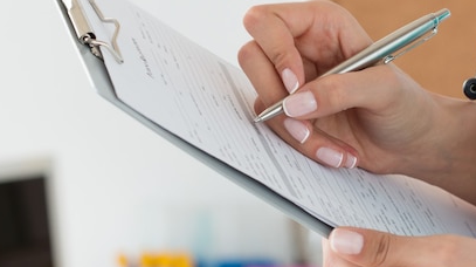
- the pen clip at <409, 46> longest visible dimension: 4.2 cm
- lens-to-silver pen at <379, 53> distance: 99.5 cm
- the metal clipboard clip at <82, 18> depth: 86.5 cm
